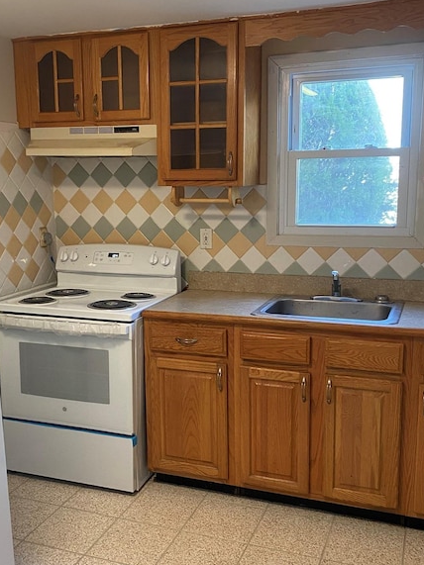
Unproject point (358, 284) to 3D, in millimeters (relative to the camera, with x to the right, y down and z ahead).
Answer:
(731, 11, 3177)

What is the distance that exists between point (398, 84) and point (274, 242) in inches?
37.8

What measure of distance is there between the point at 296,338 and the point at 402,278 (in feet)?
2.43

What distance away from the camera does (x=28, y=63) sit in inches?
129

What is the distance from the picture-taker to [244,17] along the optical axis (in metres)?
2.90

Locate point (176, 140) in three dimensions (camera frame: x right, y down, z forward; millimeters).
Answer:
(-176, -708, 3118)

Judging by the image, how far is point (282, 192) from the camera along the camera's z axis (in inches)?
129

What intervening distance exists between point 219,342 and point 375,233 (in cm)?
98

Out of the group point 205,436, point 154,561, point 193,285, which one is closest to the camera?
point 154,561

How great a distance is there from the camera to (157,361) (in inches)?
116

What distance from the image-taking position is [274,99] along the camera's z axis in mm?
3221

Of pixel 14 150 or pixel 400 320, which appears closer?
pixel 400 320

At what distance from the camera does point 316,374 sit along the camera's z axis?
2.70 metres

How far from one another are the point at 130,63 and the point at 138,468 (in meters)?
2.00

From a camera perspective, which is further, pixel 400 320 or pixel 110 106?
pixel 110 106

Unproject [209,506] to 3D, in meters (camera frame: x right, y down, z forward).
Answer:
(-0.01, 1.03, 2.87)

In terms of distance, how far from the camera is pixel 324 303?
10.3ft

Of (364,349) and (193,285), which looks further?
(193,285)

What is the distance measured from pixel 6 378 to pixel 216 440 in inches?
43.8

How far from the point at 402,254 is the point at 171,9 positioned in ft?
5.14

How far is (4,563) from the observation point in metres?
2.06

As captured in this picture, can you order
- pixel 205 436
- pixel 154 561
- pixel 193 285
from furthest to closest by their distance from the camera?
1. pixel 193 285
2. pixel 205 436
3. pixel 154 561

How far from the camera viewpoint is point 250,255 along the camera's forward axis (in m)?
3.36
